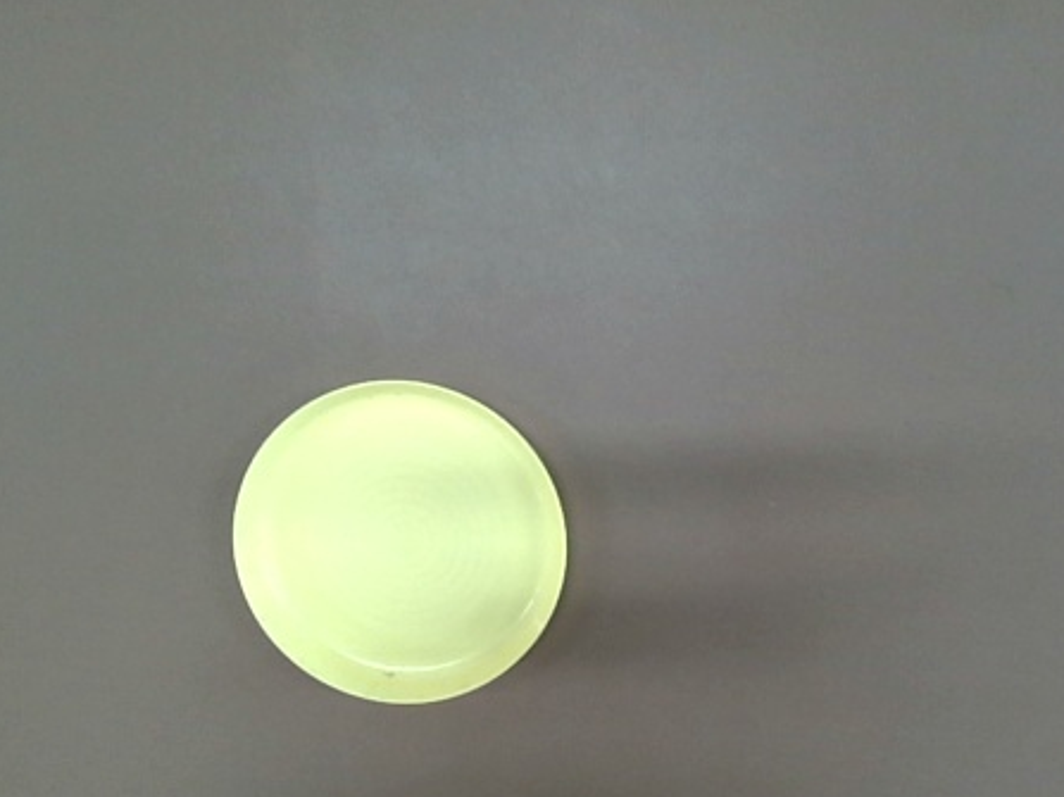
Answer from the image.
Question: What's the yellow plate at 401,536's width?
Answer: 0.187 meters

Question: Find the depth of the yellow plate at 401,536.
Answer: 0.528 meters

